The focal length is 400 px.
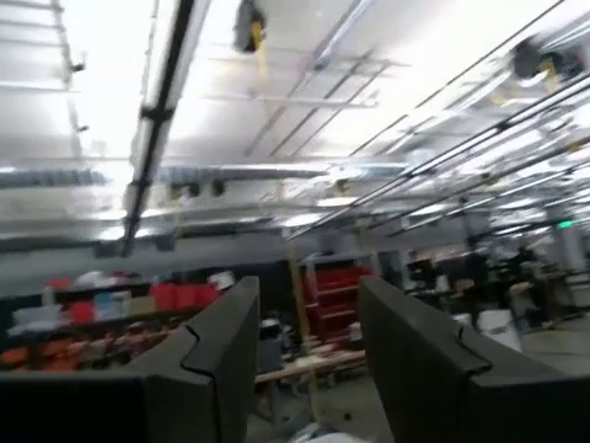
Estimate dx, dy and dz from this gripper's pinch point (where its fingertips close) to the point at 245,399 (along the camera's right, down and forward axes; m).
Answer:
(-0.013, 0.017, -0.029)

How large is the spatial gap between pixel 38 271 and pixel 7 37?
3.095 metres

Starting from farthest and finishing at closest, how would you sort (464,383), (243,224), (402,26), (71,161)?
1. (243,224)
2. (71,161)
3. (402,26)
4. (464,383)

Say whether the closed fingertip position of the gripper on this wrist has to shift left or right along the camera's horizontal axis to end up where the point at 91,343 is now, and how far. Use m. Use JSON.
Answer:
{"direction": "left", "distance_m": 1.175}

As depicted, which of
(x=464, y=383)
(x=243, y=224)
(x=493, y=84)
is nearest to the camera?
(x=464, y=383)

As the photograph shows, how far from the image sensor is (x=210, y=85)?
3.186 metres

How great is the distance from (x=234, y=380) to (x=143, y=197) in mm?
4101

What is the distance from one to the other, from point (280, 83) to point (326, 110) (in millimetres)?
668

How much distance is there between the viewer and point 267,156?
4506mm

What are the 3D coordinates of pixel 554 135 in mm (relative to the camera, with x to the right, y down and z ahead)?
(2976, -982, 4747)

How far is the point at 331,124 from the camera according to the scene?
414.7 cm

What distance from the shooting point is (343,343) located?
284.9cm

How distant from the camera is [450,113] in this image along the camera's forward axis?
168.35 inches

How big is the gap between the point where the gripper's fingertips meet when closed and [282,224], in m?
5.292

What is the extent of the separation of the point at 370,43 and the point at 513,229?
3.593 m

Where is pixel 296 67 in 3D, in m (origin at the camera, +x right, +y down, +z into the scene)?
(0.007, -1.230, 3.177)

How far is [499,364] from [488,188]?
5886mm

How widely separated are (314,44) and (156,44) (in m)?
1.366

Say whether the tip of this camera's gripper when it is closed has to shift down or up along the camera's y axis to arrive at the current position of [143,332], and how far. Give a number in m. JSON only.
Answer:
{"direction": "down", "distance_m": 0.612}

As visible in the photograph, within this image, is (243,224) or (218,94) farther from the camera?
(243,224)

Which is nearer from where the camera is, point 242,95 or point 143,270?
point 242,95

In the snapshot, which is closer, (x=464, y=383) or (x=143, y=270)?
(x=464, y=383)

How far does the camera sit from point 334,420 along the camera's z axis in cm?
356.8

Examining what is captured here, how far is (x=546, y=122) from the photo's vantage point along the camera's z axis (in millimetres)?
4448

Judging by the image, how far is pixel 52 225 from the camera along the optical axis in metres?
4.302

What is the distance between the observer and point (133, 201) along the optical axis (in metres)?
3.964

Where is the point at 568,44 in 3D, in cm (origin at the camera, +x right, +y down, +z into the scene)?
(234.9, -152.2, 357.2)
